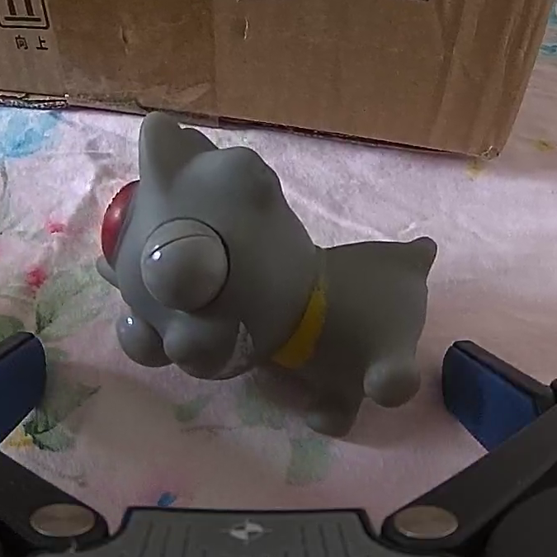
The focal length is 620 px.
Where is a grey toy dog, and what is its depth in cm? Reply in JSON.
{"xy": [223, 280], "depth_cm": 11.0}
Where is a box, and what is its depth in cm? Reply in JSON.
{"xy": [246, 12], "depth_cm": 17.2}
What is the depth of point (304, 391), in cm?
14.7
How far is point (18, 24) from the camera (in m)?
0.190
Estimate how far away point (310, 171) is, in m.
0.198
